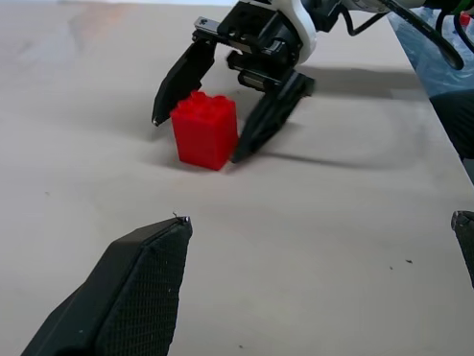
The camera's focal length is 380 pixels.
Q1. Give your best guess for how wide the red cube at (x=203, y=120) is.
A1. 4.4 cm.

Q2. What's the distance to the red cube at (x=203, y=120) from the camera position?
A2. 23.0 cm.

